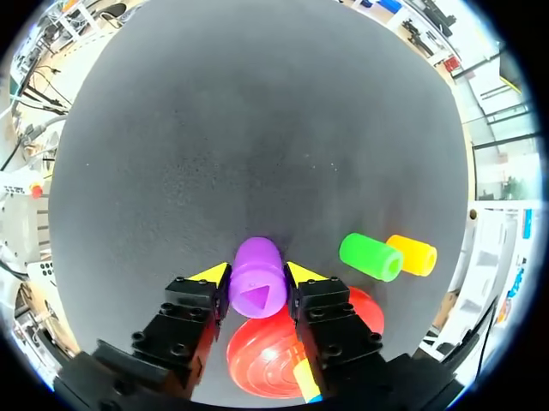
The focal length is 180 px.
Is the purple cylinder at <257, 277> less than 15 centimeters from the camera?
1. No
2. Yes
2
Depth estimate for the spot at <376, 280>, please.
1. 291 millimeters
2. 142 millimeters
2
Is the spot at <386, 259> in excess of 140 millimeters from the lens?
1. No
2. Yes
1
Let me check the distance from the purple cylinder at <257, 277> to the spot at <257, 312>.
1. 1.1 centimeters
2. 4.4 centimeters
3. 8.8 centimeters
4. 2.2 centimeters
4
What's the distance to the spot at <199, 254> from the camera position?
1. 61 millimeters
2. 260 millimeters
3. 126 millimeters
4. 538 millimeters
3
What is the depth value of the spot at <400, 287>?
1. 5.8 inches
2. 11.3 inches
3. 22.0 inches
1
